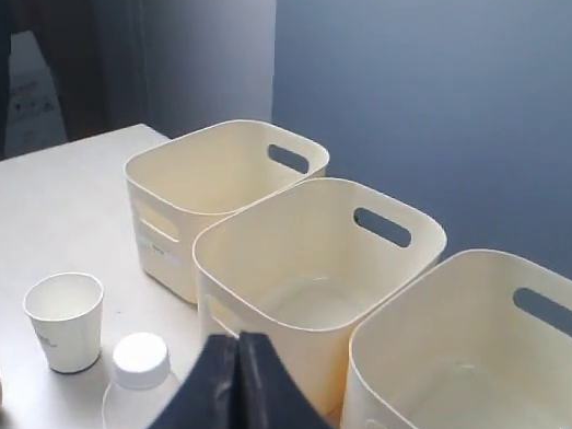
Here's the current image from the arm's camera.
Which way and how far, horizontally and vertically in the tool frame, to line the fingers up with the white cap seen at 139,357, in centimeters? 6.8 centimeters to the left, 14.5 centimeters down
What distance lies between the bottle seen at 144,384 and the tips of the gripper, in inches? 10.6 inches
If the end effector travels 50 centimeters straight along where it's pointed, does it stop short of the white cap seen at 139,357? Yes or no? no
